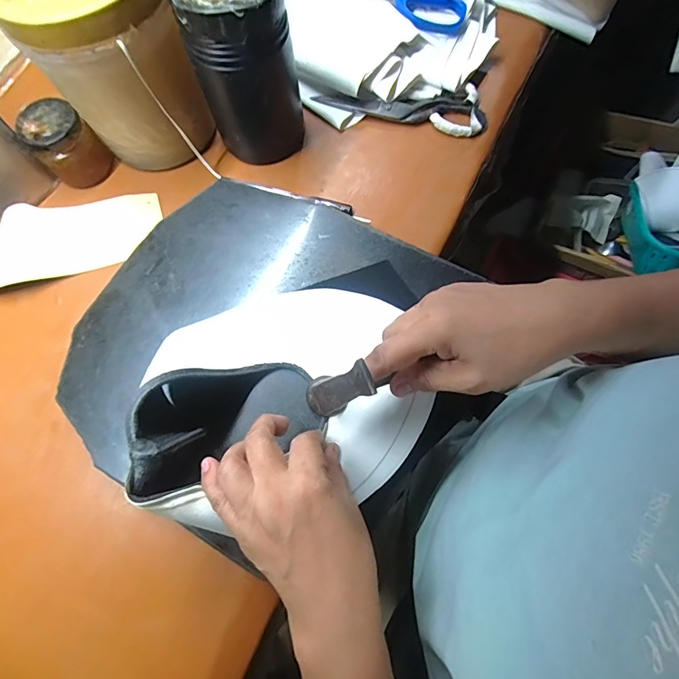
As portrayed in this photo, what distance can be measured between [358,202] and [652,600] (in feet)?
1.26

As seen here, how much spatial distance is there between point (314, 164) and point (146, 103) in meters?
0.17

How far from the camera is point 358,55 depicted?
0.48 metres

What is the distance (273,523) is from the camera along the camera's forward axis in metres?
0.25

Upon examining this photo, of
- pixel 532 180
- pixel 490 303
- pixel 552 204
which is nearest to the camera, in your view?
pixel 490 303

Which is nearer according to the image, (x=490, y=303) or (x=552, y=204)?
(x=490, y=303)

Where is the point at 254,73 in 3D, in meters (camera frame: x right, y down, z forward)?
(-0.074, -0.231, 0.356)

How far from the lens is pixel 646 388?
0.24m

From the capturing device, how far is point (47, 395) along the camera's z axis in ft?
1.27

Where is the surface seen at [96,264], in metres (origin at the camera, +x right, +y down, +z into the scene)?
(-0.250, -0.078, 0.421)

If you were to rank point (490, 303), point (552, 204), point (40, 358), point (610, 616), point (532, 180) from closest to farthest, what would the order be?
point (610, 616) → point (490, 303) → point (40, 358) → point (552, 204) → point (532, 180)

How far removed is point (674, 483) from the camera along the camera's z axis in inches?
8.08

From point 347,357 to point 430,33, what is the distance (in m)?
0.37

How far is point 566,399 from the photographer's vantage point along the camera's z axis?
317 mm

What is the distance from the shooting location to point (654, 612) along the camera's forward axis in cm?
18.5

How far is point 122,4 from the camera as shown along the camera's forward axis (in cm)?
30.9

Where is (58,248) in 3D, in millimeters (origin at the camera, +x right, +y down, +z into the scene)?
(-285, -92, 414)

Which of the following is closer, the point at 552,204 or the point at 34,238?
the point at 34,238

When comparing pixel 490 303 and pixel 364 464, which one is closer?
pixel 490 303

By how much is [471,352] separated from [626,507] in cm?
11.3

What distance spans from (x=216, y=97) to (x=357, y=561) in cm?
40.8

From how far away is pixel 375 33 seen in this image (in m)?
0.46

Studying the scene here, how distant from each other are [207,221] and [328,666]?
0.37 meters
